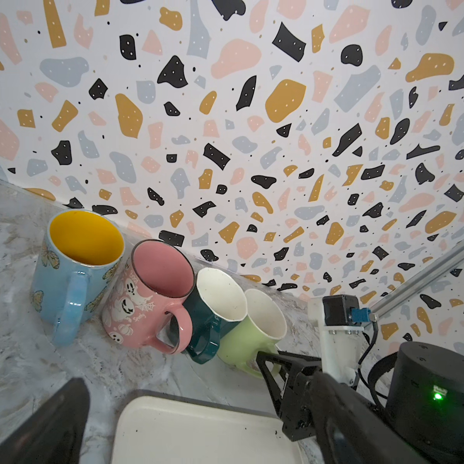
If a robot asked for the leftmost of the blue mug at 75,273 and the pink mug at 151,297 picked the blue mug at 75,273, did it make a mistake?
no
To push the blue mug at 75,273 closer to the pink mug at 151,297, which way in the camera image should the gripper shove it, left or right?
right
